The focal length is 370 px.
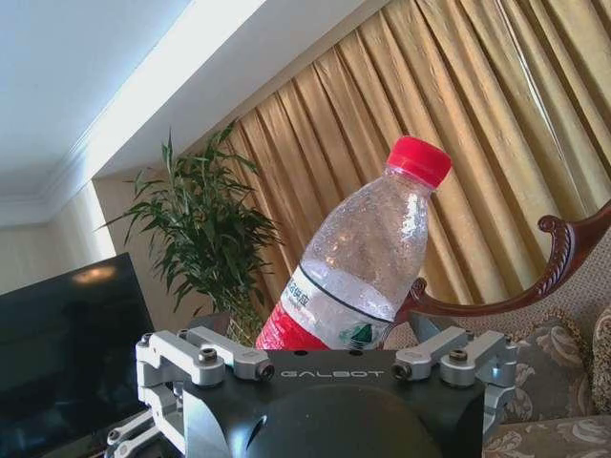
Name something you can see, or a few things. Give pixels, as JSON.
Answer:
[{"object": "bottle", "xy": [368, 259]}]

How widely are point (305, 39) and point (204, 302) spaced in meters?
1.984

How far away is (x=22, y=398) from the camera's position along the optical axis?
182.1 cm

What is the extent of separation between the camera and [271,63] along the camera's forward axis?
2.113 metres

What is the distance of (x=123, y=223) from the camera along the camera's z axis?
263.7 centimetres

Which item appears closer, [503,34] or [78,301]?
[503,34]

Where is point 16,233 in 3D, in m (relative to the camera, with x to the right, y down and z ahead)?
(-2.212, 0.017, 2.874)

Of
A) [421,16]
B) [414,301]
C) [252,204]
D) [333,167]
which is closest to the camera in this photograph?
[414,301]

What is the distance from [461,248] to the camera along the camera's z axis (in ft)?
6.660

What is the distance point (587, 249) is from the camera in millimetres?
1297

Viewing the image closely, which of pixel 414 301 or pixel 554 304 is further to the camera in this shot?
pixel 414 301

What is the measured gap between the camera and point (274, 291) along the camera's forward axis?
276.9 cm

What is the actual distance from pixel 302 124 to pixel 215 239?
1005 mm

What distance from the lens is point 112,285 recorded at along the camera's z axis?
2.231 m

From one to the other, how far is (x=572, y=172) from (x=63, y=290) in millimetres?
2670

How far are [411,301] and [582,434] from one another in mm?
719

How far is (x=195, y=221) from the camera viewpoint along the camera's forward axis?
6.682ft

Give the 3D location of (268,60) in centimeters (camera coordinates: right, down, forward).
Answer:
(-18.2, -94.8, 206.5)
